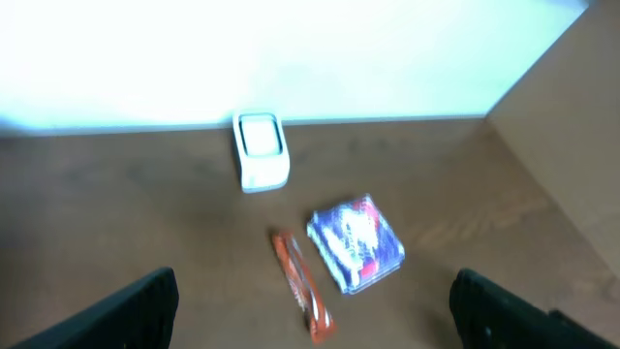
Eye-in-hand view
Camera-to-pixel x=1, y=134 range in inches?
about 19.6 in
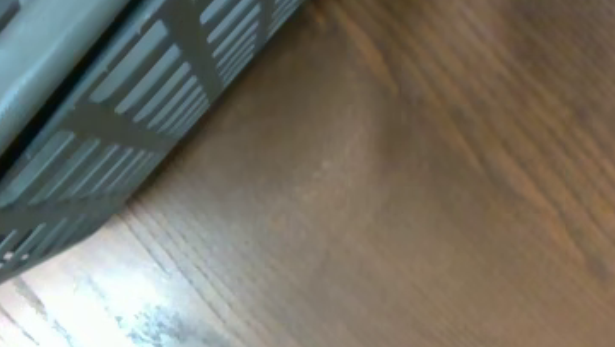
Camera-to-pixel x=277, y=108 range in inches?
about 13.8 in
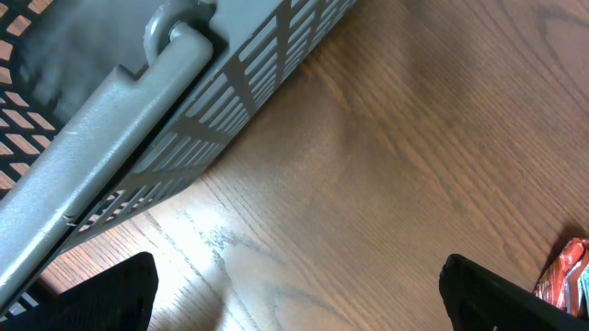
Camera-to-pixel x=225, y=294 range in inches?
about 13.6 in
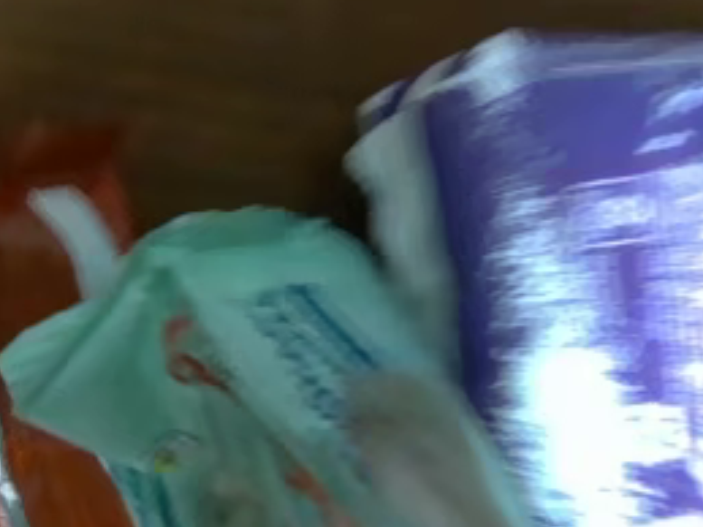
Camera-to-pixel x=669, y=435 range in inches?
about 5.3 in
